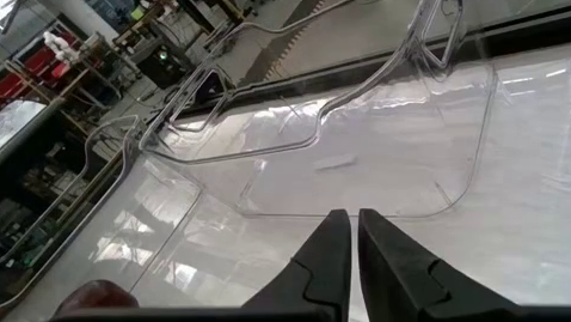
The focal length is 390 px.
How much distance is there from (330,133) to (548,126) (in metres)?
0.191

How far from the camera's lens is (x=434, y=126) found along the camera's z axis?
0.286 m

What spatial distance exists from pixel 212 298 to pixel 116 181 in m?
0.451

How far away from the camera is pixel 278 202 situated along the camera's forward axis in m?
0.357

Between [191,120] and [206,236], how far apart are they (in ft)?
1.030

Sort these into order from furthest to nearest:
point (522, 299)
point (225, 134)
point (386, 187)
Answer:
point (225, 134), point (386, 187), point (522, 299)

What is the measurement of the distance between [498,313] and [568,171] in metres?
0.207

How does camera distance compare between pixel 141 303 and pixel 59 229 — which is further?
pixel 59 229

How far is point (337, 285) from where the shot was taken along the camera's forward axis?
0.214ft

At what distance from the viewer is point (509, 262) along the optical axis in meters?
0.188

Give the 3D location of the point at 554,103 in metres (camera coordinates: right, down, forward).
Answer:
(0.165, -0.035, 0.226)

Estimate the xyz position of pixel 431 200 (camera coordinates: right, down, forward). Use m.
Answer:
(0.094, 0.025, 0.245)

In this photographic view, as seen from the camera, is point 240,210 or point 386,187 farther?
point 240,210

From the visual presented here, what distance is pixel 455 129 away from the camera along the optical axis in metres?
0.270

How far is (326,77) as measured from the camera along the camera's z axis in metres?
0.423

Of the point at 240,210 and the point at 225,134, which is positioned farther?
the point at 225,134

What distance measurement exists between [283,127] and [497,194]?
0.876 feet

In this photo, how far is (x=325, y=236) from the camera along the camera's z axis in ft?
0.284

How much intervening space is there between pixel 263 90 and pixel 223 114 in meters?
0.123

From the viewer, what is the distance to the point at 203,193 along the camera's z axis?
47.9cm

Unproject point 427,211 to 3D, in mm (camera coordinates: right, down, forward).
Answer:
(90, 32, 243)

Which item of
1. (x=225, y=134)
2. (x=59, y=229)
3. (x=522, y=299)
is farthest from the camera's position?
(x=59, y=229)

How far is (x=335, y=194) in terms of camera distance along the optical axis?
0.311 m
